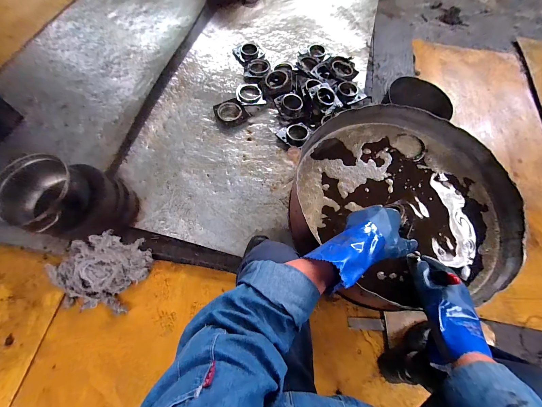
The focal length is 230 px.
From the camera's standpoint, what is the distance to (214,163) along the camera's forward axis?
104.3cm

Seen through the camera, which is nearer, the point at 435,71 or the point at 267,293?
the point at 267,293

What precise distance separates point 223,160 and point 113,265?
1.918 feet

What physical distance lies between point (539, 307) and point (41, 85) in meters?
2.377

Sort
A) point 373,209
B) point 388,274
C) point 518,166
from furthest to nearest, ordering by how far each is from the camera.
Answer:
point 518,166
point 388,274
point 373,209

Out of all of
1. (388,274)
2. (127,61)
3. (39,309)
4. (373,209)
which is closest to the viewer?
(373,209)

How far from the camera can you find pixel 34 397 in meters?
0.740

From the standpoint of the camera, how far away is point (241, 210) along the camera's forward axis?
95.3cm

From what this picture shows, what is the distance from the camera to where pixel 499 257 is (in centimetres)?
59.1

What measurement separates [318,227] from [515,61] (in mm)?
1667

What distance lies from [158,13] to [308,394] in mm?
1853

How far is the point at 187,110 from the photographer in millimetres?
1126

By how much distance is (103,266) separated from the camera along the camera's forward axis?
797 mm

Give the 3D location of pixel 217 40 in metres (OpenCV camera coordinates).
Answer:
(-0.298, -0.906, 1.292)

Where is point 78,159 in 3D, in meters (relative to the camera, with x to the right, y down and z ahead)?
(-0.855, -0.195, 1.032)

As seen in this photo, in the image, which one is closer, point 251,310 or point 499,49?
point 251,310

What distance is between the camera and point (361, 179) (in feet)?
2.246

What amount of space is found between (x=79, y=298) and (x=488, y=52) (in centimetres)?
234.6

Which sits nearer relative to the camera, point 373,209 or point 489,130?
point 373,209

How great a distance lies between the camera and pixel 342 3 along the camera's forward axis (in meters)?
1.389

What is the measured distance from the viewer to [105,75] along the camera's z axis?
119.8cm

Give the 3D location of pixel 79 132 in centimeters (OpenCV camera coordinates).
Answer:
(-89.5, -33.2, 108.8)

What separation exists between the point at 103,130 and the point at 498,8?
2507mm
